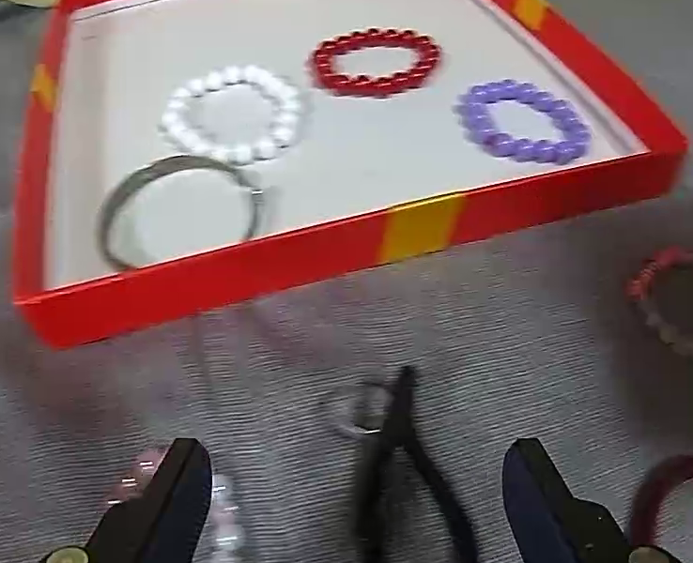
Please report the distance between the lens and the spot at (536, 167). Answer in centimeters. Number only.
23.1
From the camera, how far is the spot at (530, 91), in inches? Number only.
10.0
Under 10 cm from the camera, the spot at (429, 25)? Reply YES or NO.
NO.
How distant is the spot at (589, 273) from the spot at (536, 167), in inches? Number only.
2.2
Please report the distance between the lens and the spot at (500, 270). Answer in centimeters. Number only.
20.2
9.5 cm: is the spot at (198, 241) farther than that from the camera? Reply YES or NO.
YES.
